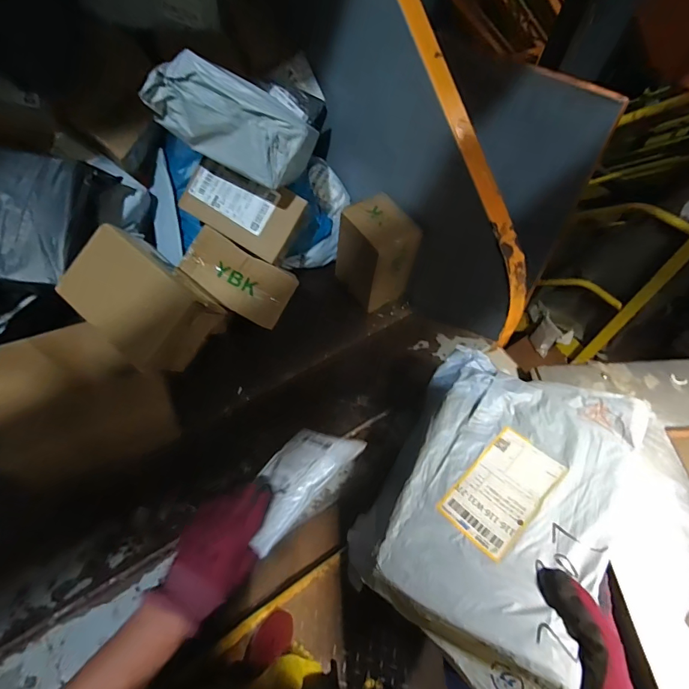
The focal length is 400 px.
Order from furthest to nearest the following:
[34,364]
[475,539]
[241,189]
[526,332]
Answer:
1. [526,332]
2. [241,189]
3. [34,364]
4. [475,539]

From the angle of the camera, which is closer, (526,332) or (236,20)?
(236,20)

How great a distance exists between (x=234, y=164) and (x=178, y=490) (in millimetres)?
447

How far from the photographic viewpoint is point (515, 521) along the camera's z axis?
40.4 cm

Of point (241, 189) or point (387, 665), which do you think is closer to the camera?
point (241, 189)

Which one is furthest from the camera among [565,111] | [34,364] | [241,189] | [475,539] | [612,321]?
[612,321]

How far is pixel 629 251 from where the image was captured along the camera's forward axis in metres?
1.29

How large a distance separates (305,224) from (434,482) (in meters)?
0.51

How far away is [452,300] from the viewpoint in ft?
2.70

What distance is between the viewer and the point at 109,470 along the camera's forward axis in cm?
54.1

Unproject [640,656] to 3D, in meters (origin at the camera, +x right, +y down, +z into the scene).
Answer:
(0.312, 0.329, 0.426)

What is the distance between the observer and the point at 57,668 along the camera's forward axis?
41.0 cm

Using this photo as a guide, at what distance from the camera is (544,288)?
165.6 cm

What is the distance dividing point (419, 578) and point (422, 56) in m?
0.63

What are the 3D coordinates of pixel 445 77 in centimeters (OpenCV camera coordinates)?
(13.4, -35.6, 53.8)

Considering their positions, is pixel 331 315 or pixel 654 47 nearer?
pixel 331 315

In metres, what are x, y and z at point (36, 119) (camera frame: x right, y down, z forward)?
(-0.417, -0.304, 0.547)

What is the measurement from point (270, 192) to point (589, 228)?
4.121 feet

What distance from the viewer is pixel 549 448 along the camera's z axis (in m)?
0.44

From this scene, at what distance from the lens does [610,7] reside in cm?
97.7

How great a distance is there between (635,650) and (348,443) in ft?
1.23

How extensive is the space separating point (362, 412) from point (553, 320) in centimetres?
134.6

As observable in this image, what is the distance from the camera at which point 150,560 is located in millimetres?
467
